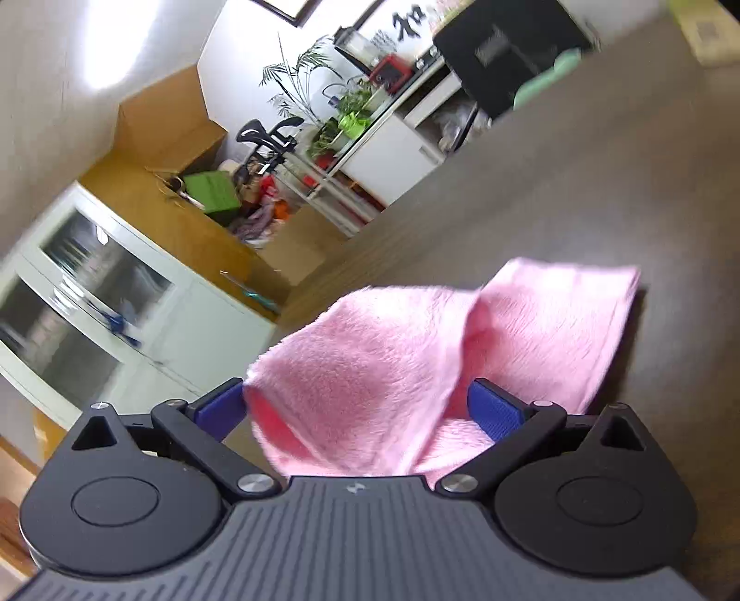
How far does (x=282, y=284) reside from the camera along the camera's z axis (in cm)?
168.5

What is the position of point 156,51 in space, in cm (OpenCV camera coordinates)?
(-115.1, -142.7, 129.7)

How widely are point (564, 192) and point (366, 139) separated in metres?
1.38

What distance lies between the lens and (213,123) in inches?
85.11

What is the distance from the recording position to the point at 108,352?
3.345 feet

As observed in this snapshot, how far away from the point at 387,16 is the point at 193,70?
137.5 centimetres

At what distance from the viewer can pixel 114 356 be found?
1029 mm

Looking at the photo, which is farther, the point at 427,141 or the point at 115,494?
the point at 427,141

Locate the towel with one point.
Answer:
(416,360)

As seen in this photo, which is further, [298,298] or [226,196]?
[226,196]

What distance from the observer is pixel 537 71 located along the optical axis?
0.68 meters

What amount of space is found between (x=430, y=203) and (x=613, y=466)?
0.39m

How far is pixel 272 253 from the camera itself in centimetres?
164.1

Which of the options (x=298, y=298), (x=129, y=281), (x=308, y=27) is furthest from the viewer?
(x=308, y=27)

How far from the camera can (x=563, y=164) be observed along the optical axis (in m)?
0.22

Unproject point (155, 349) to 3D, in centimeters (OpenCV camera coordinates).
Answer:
(-77.2, 17.6, 113.2)

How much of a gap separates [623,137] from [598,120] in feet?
0.15

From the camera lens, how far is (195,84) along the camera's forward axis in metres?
1.87
